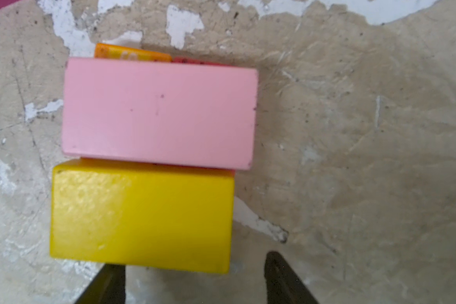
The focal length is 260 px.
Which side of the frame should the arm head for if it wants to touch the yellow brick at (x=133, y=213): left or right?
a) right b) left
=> b)
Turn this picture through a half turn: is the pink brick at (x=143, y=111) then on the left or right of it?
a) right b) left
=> a)
